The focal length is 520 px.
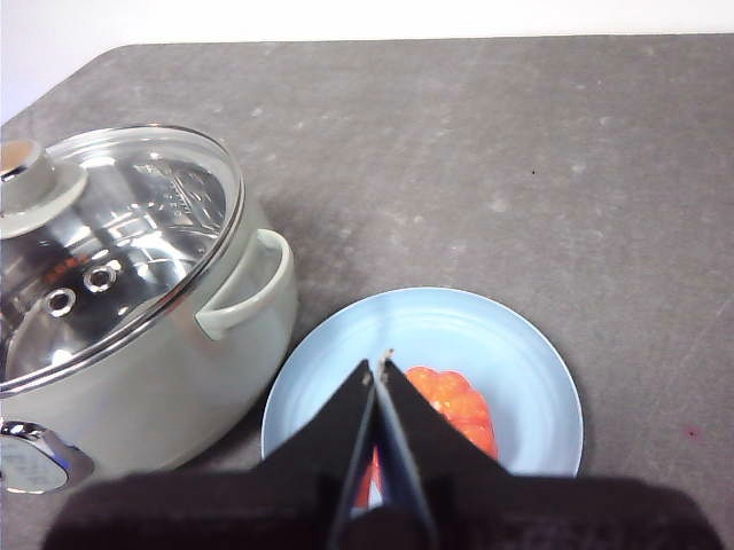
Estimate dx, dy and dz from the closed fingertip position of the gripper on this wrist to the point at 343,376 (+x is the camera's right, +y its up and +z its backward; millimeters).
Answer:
(-24, -50, -245)

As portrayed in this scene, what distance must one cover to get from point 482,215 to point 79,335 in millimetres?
346

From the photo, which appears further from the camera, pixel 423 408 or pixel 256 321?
pixel 256 321

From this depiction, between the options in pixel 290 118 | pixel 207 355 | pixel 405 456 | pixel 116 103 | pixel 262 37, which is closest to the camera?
pixel 405 456

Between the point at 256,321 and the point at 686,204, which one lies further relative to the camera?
the point at 686,204

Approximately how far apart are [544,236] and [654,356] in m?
0.13

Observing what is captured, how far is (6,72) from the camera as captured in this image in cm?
107.9

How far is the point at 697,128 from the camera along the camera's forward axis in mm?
493

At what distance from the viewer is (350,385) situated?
4.35 inches

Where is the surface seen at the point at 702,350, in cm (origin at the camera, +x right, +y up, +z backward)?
(21.6, -5.1, -34.4)

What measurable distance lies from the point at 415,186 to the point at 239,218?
0.793 ft

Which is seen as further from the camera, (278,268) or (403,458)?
(278,268)

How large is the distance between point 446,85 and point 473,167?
0.563 feet

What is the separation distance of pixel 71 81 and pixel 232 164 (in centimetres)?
69.6

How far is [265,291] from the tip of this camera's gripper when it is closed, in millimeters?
164

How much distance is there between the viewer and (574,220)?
1.454 ft

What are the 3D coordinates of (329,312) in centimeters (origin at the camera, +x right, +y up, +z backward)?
(-3.8, -3.2, -42.5)

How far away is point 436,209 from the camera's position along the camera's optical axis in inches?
19.14

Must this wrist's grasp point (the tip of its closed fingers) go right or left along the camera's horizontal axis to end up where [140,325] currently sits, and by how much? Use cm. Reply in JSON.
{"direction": "left", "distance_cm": 12.0}

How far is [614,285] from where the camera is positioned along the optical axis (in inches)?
15.37

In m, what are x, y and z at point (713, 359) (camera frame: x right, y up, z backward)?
(0.220, -0.056, -0.339)

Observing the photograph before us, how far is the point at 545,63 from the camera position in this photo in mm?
628

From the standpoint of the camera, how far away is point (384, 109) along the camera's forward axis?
0.62m

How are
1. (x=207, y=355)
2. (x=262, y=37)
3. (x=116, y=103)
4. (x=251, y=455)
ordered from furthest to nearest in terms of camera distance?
(x=262, y=37), (x=116, y=103), (x=251, y=455), (x=207, y=355)

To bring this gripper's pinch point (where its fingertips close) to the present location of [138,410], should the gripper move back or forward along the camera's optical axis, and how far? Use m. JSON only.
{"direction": "forward", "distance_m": 0.149}

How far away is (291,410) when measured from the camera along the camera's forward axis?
0.36 metres

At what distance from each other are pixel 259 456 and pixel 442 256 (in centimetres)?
21.6
